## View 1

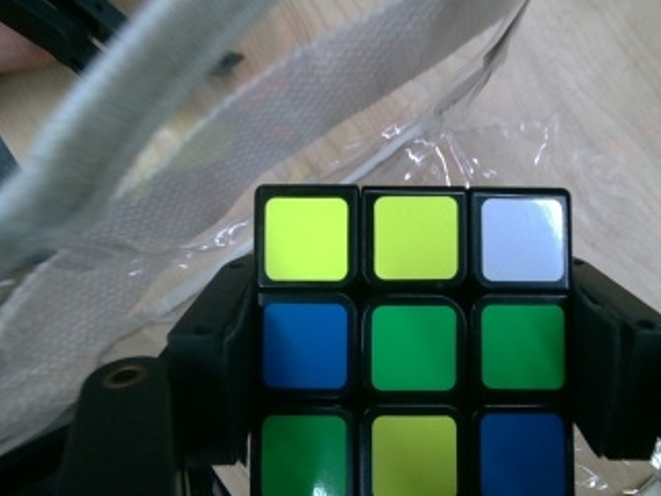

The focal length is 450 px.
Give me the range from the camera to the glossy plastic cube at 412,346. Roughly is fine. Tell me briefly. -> About 8 cm.
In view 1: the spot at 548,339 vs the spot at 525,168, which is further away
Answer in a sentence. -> It would be the spot at 525,168.
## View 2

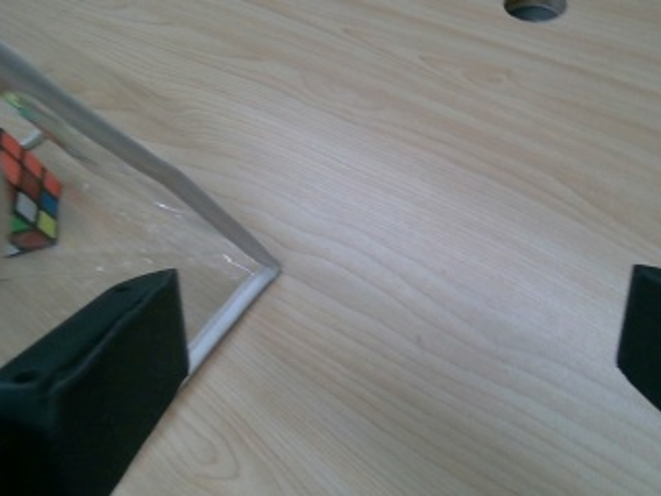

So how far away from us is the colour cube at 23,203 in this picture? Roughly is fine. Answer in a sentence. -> I'd say 29 cm.
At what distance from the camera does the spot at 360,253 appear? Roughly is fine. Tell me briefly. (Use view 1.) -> Close to 8 cm.
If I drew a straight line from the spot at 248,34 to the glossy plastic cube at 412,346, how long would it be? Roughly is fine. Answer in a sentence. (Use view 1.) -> That's roughly 24 cm.
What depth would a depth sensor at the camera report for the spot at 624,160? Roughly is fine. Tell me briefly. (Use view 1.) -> Close to 24 cm.
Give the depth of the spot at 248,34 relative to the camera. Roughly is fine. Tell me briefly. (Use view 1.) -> About 26 cm from the camera.
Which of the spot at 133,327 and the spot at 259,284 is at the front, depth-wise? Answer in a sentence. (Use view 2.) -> The nearer one is the spot at 133,327.
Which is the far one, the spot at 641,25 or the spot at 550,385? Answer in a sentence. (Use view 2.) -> The spot at 641,25 is more distant.
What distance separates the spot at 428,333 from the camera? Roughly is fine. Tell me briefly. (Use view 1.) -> Somewhere near 8 cm.
